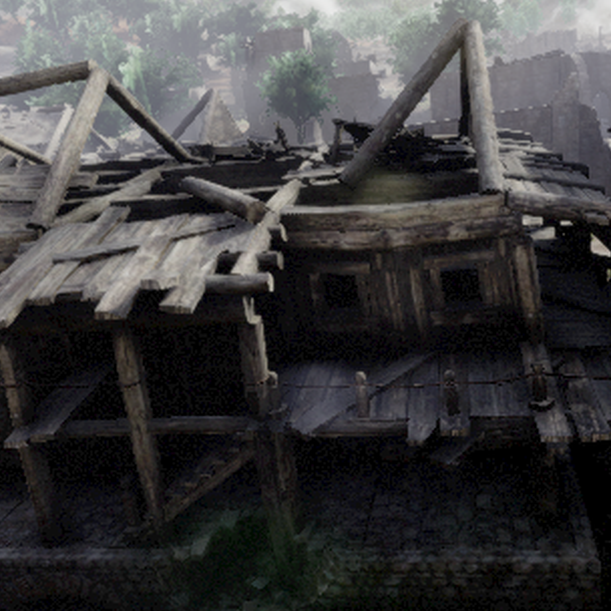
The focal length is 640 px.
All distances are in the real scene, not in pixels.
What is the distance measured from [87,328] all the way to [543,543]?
871cm

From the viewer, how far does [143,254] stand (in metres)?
11.6

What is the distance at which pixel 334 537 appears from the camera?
39.6 ft

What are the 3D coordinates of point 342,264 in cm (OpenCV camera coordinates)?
(78, -83, 1261)

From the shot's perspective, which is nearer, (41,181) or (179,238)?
(179,238)

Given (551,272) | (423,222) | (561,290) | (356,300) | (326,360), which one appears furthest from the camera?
(356,300)

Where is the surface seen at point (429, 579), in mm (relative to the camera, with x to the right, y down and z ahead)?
(2146, 4643, 10973)

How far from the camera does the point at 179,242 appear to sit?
12028 millimetres

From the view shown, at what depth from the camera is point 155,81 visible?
165 ft

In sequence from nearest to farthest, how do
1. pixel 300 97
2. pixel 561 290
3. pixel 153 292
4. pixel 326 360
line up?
pixel 153 292 < pixel 326 360 < pixel 561 290 < pixel 300 97

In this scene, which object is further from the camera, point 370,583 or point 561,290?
point 561,290

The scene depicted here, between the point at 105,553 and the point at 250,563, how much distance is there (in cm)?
275

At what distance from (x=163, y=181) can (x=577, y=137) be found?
2126 centimetres

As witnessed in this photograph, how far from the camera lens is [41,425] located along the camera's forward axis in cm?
1234

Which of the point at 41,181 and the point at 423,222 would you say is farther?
the point at 41,181

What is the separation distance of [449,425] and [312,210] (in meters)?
4.86

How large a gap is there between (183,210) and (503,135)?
1189 centimetres

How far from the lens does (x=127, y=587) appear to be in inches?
497

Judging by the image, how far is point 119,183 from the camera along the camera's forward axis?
59.1ft

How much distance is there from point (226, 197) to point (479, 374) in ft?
19.6

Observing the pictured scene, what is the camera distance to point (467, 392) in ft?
37.3

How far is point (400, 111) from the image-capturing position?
14.3 metres

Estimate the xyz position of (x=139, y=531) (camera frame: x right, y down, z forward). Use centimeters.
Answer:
(-309, 427, 1274)
